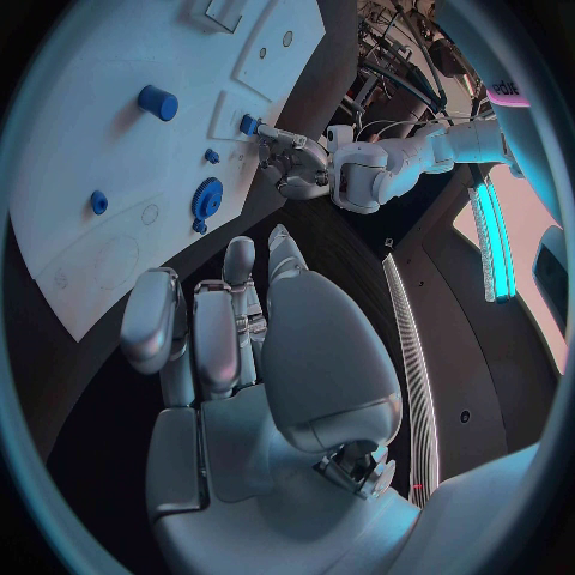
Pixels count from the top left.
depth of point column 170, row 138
11.0 cm
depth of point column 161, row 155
11.1 cm
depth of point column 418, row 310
149.9 cm
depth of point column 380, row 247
256.3 cm
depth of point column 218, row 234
36.0 cm
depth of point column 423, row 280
161.6 cm
